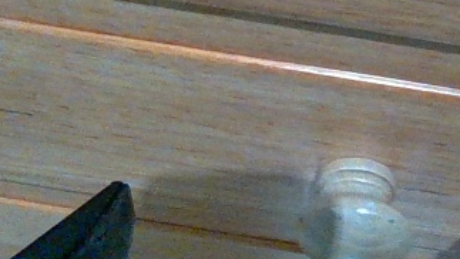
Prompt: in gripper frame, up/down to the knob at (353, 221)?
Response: Down 0.010 meters.

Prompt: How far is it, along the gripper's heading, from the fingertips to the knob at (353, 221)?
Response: 0.007 meters.

